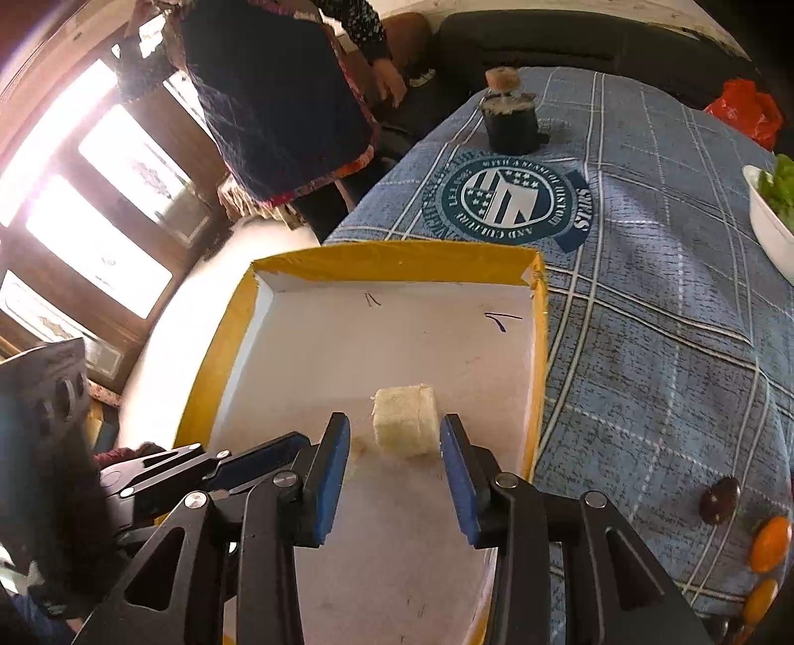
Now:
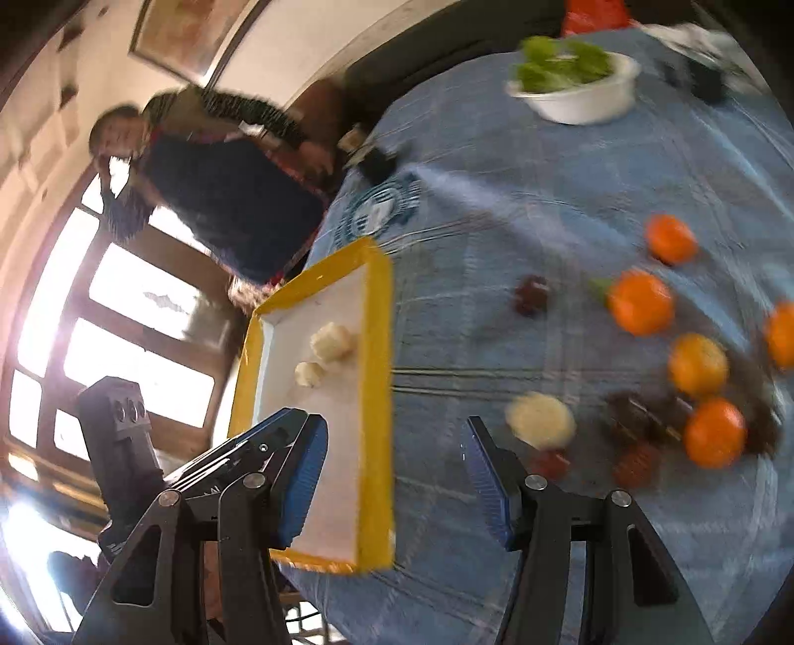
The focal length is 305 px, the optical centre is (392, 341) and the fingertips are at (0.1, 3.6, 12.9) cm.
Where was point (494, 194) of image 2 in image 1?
[708, 298]
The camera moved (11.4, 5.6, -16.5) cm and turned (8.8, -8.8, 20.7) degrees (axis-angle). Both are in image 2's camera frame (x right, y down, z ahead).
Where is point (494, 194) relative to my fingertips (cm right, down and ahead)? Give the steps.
Same point in image 1: (708, 298)
Lens distortion: too large to triangulate
Depth: about 25.2 cm
Right of the camera: about 9.6 cm
Down from the camera: about -13.9 cm
Offset = (right, down, depth) - fingertips = (9.6, -13.9, 25.2) - (0.1, 3.6, 12.9) = (9.5, -17.5, 12.3) cm
Would the fingertips close on that exact spot? no
